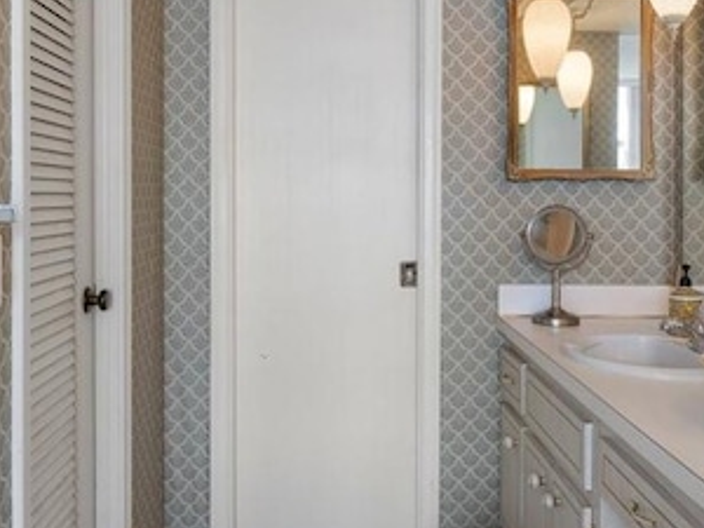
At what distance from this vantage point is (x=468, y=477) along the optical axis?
8.75ft

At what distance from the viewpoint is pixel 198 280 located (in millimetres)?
2566

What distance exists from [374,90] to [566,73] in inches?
26.1

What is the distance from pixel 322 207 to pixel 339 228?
0.32 ft

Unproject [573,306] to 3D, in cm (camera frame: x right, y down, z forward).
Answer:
(75, 13, 255)

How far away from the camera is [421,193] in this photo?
256cm

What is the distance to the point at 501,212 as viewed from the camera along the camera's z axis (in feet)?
8.40

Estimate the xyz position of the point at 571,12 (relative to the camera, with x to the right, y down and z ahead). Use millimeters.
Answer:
(746, -860, 2457)

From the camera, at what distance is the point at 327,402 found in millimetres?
2705

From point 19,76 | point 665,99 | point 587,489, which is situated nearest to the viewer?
point 19,76

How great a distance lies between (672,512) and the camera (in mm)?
1301

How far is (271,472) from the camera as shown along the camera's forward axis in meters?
2.72

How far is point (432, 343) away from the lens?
8.50 ft

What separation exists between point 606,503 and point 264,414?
1327mm

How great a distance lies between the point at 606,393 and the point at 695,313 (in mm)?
821

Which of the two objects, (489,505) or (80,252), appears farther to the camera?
(489,505)

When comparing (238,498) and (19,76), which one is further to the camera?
(238,498)

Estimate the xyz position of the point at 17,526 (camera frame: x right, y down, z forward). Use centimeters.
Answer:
(-63, 49, 142)

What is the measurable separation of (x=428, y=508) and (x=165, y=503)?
0.92 metres

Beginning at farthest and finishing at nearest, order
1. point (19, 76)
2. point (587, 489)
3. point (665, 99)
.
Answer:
1. point (665, 99)
2. point (587, 489)
3. point (19, 76)

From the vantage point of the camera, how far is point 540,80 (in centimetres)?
248

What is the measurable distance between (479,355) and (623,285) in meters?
0.54

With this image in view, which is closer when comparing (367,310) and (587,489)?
(587,489)
